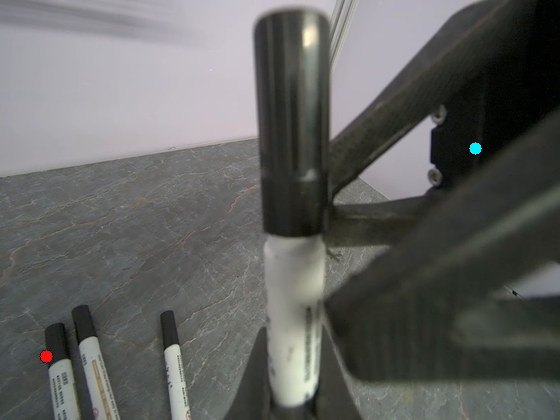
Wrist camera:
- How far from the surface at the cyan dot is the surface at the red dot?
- 32.9 centimetres
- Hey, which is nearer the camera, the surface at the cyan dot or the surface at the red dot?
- the surface at the cyan dot
